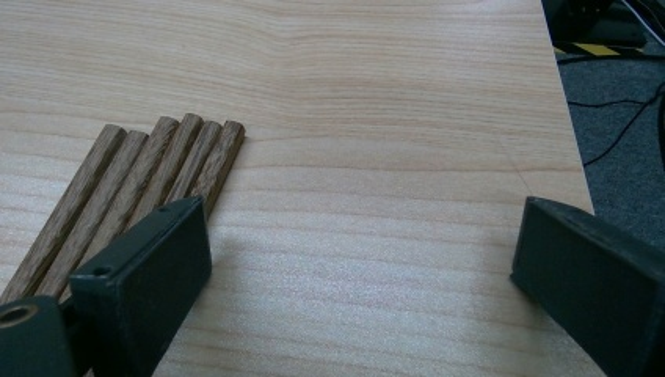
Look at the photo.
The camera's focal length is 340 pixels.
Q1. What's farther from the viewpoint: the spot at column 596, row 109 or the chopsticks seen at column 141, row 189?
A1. the spot at column 596, row 109

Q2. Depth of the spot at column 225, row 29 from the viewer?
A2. roughly 14.8 centimetres

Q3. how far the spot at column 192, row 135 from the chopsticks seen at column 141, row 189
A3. roughly 2.3 centimetres

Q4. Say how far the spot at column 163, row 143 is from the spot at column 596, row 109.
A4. roughly 111.3 centimetres

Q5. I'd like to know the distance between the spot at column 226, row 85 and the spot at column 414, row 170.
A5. roughly 7.9 centimetres

